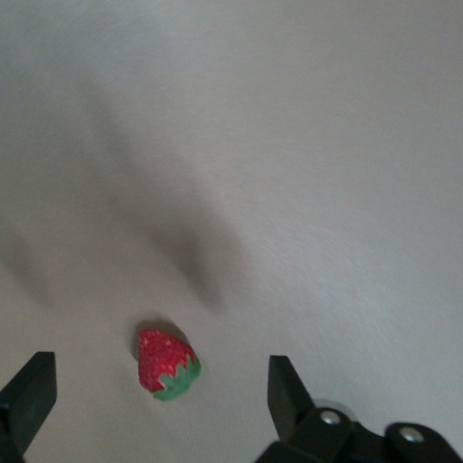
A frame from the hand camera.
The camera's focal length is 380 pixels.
If the end effector travels 4 centimeters straight along where it's pointed, does it stop short of the strawberry?
no

